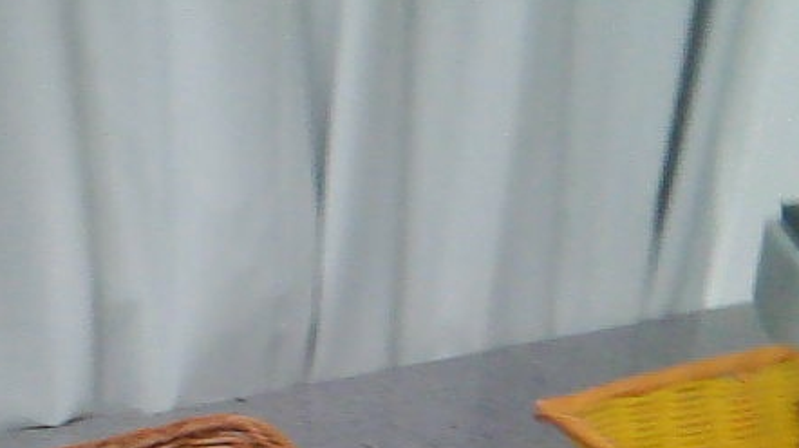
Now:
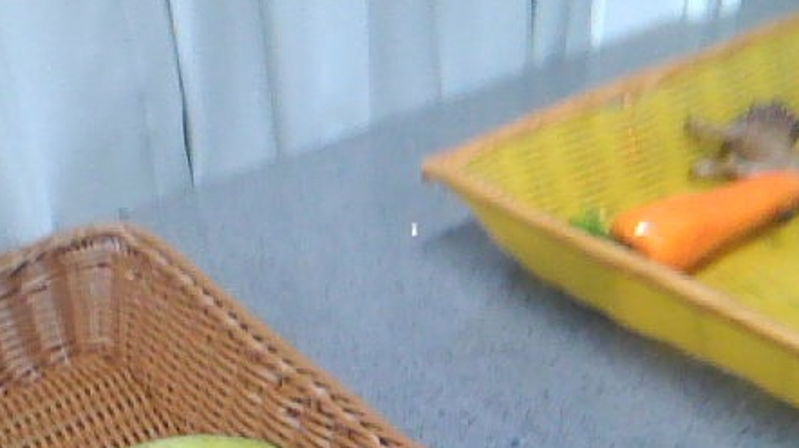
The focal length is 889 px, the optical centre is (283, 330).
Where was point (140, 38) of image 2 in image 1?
[285, 251]
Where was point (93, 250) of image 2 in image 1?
[221, 439]
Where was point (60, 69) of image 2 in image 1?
[211, 269]
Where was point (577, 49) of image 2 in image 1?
[689, 307]
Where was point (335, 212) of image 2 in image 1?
[441, 431]
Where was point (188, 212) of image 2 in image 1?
[301, 409]
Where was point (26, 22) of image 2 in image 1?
[191, 227]
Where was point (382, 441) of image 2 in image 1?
out of view
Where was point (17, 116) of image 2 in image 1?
[164, 303]
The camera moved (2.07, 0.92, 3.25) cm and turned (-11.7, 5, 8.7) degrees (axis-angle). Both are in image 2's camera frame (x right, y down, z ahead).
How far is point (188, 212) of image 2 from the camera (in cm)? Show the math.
Match in image 1: (301, 409)
Lens distortion: small
Corrected for the turn = (301, 409) rotated by (11.7, -5, -8.7) degrees = (221, 230)
Parallax in x = 221 − 188 = 33 px
Pixels from centre = 221 − 283 = -62 px
Depth = (focal length × move right − pixels from centre × move ahead) / parallax = (889 × 2.07 − (-62) × 3.25) / 33 = (1840.23 − (-201.5)) / 33 = 2041.73 / 33 = 61.9 cm
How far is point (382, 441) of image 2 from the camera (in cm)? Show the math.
Match in image 1: out of view, so can't triangulate
Depth ≈ 31.4 cm
